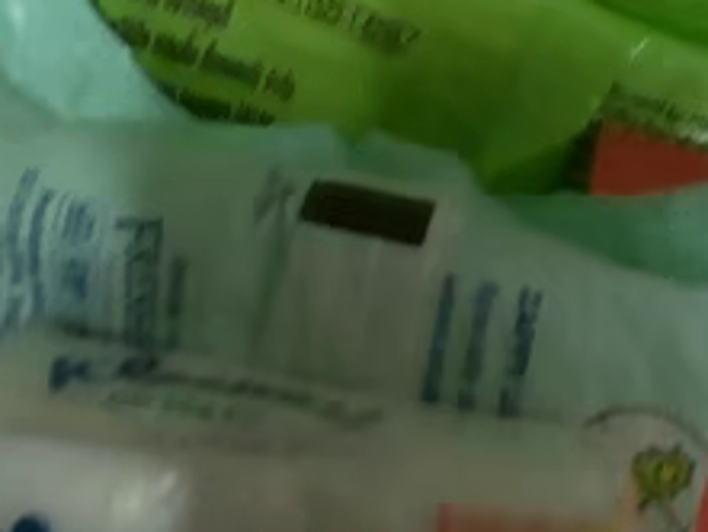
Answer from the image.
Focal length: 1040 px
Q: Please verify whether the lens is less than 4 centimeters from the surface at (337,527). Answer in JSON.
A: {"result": false}
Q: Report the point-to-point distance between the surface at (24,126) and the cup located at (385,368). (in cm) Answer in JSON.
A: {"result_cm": null}
